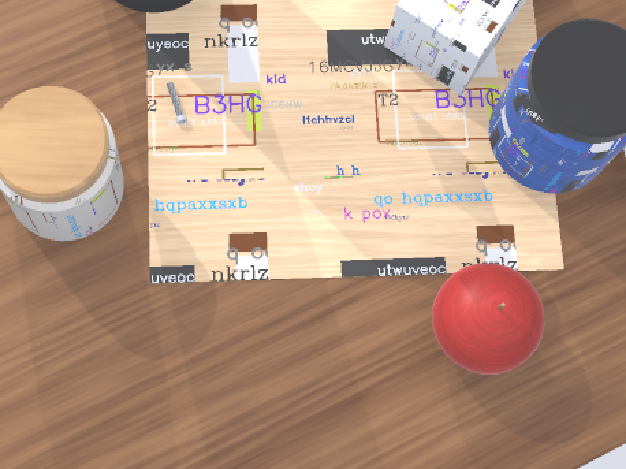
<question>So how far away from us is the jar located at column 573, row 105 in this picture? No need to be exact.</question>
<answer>That's 73cm.</answer>
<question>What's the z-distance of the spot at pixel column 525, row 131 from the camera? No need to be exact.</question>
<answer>Somewhere near 76cm.</answer>
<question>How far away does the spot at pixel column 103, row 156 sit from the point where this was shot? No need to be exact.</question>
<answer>Maybe 72cm.</answer>
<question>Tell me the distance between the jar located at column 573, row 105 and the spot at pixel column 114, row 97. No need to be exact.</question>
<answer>About 31cm, straight-line.</answer>
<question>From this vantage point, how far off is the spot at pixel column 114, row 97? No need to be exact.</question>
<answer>Estimated at 83cm.</answer>
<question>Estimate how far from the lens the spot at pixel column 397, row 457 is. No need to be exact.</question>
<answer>Somewhere near 78cm.</answer>
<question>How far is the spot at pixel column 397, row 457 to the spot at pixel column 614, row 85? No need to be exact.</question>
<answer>About 27cm.</answer>
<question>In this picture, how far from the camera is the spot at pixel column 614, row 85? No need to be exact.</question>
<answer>Roughly 74cm.</answer>
